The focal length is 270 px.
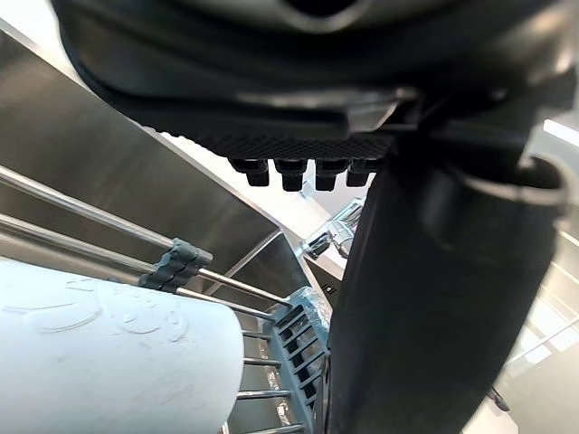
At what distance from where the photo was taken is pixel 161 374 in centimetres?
12.4

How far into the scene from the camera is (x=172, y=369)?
12.7 cm

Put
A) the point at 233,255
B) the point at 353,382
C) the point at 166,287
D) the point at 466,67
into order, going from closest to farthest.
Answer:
the point at 466,67
the point at 353,382
the point at 166,287
the point at 233,255

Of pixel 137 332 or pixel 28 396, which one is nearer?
pixel 28 396

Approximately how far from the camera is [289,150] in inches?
2.84

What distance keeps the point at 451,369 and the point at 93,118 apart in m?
0.331

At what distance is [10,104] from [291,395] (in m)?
0.373

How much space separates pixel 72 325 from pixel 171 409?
0.055 m

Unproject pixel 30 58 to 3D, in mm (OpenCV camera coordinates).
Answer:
(-223, -142, 214)

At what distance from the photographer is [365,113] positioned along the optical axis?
5.0cm

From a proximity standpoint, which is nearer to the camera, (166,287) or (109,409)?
(109,409)

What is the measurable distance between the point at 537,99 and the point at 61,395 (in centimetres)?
15.9

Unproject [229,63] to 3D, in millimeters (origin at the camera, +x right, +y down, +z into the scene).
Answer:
(-12, -27, 43)

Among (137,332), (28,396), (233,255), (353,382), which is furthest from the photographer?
(233,255)

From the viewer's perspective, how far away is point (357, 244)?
2.62 inches

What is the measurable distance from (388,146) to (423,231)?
0.022 m

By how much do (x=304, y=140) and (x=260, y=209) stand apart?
38.6cm

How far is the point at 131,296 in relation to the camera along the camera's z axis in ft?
0.439

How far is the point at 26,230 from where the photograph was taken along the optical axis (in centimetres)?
14.4

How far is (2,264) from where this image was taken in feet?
0.363

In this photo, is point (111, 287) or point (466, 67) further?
point (111, 287)

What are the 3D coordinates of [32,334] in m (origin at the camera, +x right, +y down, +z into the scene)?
(-0.101, 0.039, 0.099)

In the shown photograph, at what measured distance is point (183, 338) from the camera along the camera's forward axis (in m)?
0.137
